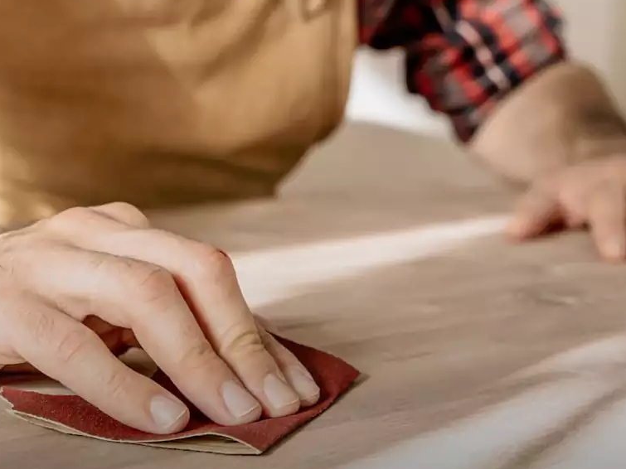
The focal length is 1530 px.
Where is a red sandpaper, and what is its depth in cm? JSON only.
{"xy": [198, 426], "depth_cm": 55.4}
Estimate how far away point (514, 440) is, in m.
0.552
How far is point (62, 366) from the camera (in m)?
0.570
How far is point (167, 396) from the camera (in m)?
0.555
